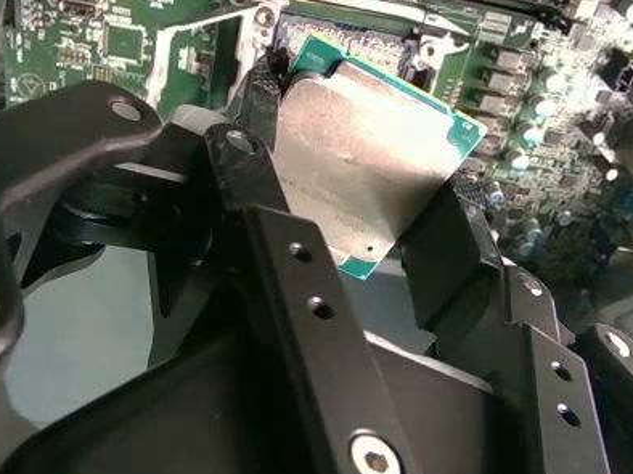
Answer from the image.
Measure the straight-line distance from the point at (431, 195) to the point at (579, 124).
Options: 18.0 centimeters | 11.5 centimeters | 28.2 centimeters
18.0 centimeters
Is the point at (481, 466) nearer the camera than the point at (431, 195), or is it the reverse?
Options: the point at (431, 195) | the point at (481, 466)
the point at (481, 466)
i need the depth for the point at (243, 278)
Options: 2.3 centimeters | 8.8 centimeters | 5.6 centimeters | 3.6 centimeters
8.8 centimeters
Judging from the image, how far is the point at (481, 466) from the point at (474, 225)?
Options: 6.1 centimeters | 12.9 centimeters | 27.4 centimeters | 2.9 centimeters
6.1 centimeters
